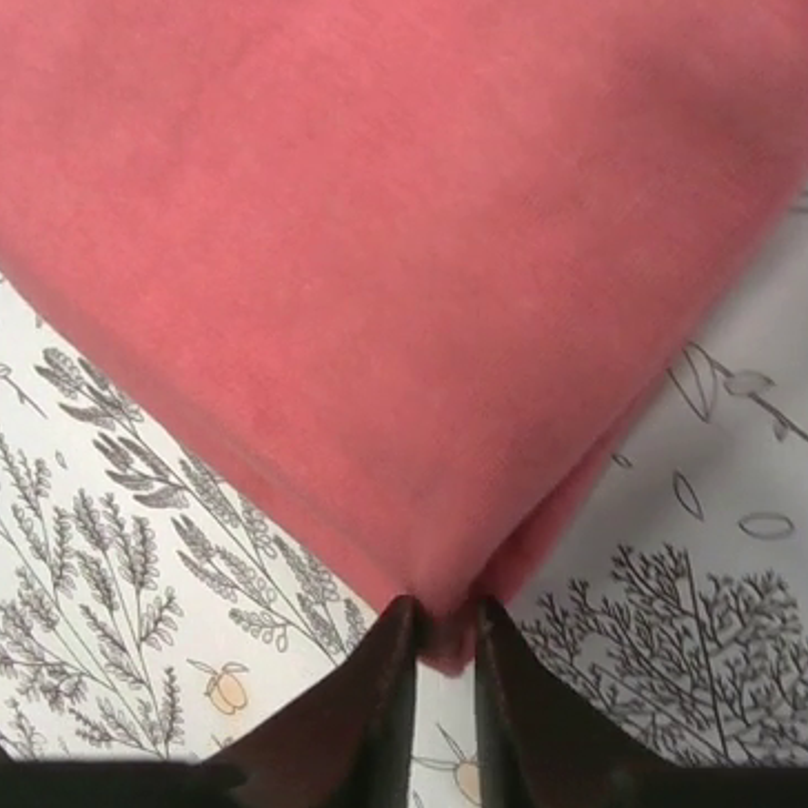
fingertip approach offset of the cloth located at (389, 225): 0.031 meters
